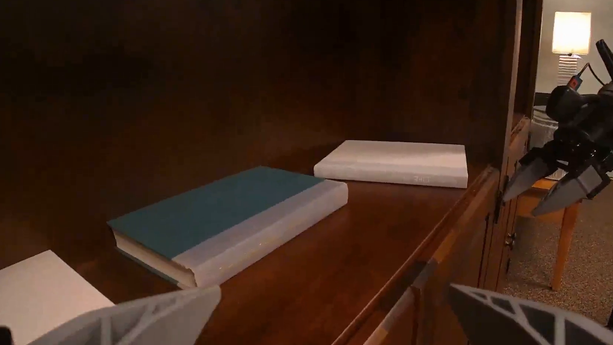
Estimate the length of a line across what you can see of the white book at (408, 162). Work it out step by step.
Actual size ~ 23.4 cm
Opposite edges: (324, 158), (467, 166)
Size in pixels = sqrt((467 - 324)**2 + (166 - 158)**2) = 143 px
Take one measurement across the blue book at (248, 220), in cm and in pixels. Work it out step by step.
Actual size ~ 25.5 cm
Opposite edges: (138, 262), (344, 184)
Size in pixels = sqrt((344 - 138)**2 + (262 - 184)**2) = 220 px
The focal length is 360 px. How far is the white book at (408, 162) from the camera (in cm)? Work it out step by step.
Distance = focal length * actual size / size in pixels = 360 * 23.4 / 143 = 58.9 cm
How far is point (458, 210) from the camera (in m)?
0.48
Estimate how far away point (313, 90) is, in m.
0.64
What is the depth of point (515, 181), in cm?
49.2
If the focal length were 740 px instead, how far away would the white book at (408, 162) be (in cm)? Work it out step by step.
Distance = focal length * actual size / size in pixels = 740 * 23.4 / 143 = 121.1 cm
